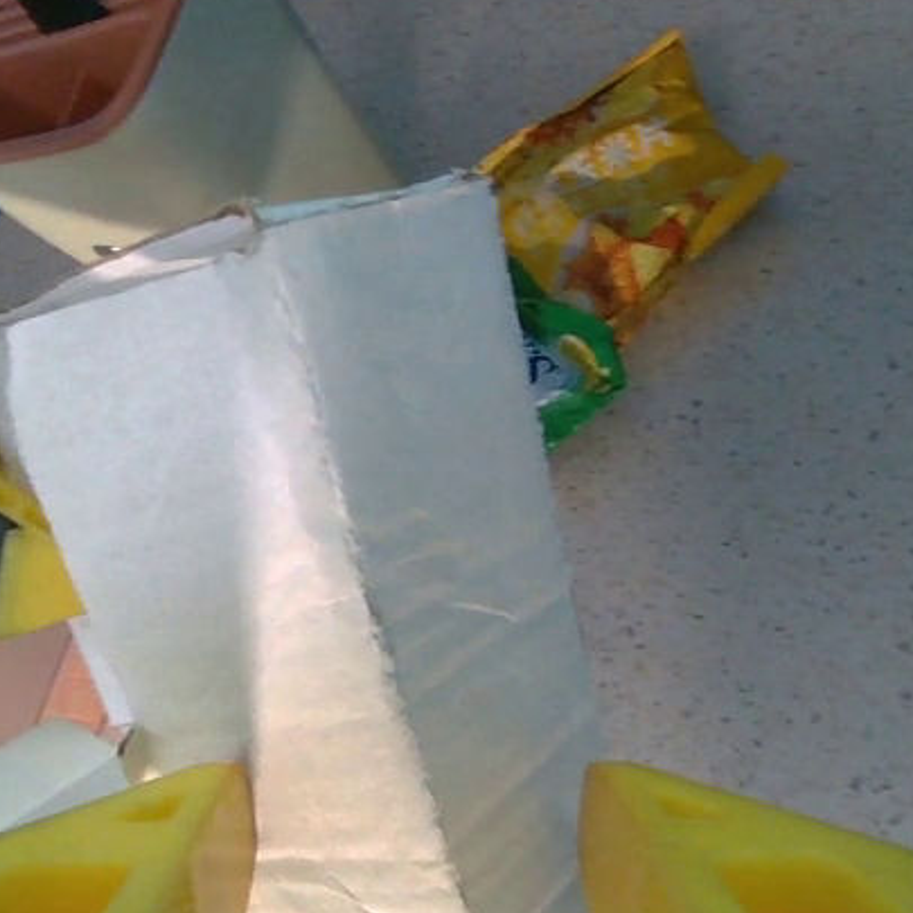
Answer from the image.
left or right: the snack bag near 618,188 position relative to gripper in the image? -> right
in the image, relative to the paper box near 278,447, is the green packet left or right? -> right
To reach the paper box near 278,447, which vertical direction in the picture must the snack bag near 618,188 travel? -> down
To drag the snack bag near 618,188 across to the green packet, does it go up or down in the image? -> down
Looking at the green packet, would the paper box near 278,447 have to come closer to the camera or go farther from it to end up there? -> farther
